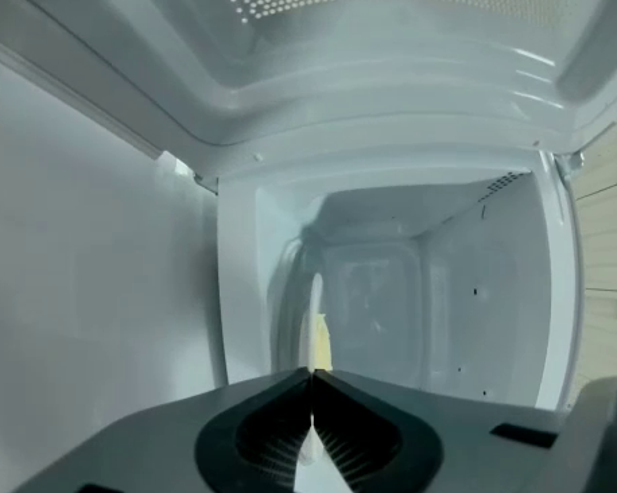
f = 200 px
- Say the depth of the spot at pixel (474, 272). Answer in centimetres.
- 19.0 centimetres
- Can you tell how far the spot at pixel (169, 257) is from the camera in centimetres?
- 9.5 centimetres
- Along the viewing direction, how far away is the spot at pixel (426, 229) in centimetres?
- 26.7 centimetres
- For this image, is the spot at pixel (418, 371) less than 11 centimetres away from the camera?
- no
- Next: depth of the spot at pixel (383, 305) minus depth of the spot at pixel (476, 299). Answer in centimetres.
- 13.0 centimetres
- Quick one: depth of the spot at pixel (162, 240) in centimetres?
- 9.1 centimetres
